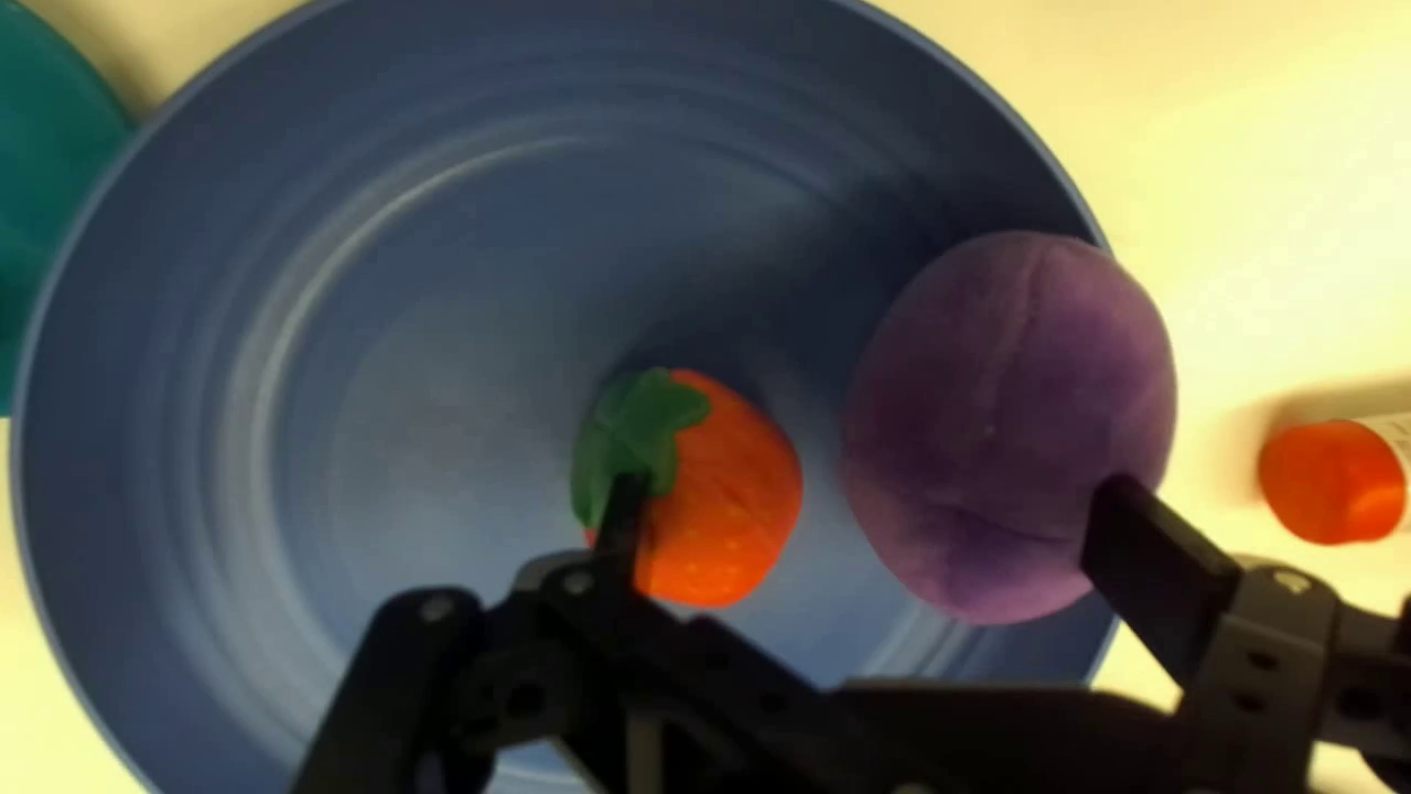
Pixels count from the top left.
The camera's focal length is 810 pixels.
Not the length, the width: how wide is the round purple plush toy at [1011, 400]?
5.1 centimeters.
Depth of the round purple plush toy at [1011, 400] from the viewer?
15.2 centimeters.
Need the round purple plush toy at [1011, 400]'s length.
7.6 centimeters.
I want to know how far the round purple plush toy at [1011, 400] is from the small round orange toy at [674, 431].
6.8 centimeters.
